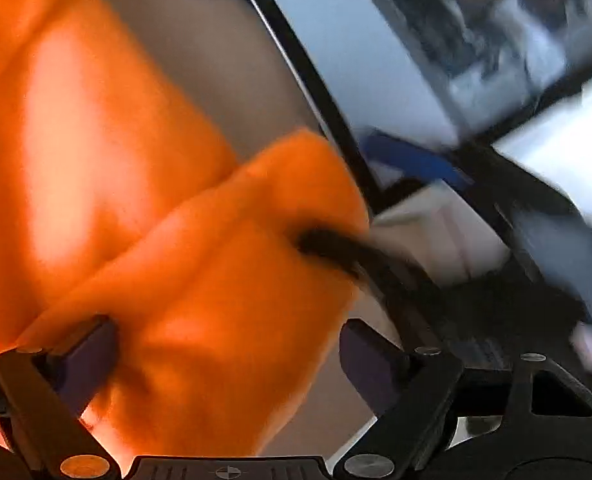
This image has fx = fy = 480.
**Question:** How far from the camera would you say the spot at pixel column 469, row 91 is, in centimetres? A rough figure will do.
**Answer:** 37 cm

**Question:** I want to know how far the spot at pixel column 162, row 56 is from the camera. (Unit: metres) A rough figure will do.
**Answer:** 0.31 m

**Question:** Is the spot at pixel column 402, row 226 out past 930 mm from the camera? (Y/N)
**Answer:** N

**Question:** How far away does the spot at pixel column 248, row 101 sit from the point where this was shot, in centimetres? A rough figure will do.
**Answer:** 38 cm

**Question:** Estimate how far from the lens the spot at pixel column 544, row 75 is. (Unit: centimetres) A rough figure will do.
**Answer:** 33 cm

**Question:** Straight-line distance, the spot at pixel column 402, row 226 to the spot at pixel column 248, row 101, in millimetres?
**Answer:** 223 mm

